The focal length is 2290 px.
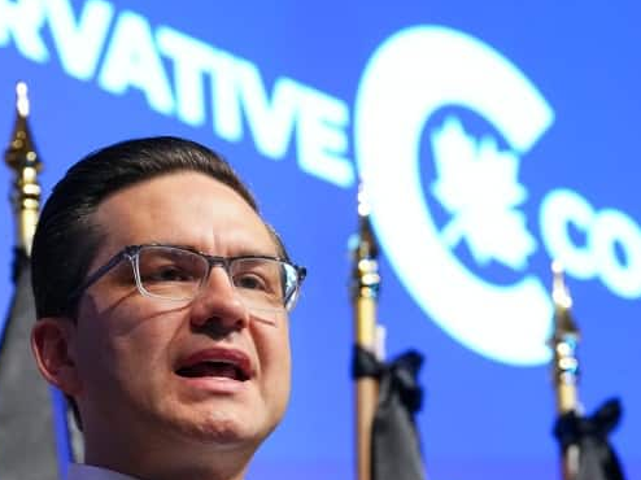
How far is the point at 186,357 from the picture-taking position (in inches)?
86.9

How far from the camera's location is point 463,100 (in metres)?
5.19

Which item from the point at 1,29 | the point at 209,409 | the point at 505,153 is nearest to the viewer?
the point at 209,409

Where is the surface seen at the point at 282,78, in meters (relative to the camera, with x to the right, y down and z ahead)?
(-0.08, -0.33, 4.77)

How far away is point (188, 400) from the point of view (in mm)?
2164

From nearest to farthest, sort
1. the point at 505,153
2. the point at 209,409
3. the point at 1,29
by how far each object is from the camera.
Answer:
the point at 209,409
the point at 1,29
the point at 505,153

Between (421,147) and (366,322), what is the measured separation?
0.61 metres

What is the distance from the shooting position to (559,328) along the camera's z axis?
5015mm

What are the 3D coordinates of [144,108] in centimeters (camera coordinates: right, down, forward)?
(-34, -25, 444)

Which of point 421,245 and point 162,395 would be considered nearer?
point 162,395

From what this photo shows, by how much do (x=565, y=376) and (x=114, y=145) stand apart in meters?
2.71

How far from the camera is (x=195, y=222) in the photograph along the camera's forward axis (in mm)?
2308

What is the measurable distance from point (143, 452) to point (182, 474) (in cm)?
4

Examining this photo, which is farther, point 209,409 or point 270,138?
point 270,138

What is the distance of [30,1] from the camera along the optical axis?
439cm

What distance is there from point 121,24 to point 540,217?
47.3 inches

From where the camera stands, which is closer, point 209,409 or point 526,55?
point 209,409

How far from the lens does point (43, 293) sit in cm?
238

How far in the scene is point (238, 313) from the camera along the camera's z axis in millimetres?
2219

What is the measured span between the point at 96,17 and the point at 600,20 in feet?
5.14

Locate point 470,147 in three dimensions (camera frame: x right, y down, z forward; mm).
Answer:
(342, -211, 5250)

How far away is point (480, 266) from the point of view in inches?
201

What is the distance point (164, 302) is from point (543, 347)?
9.78ft
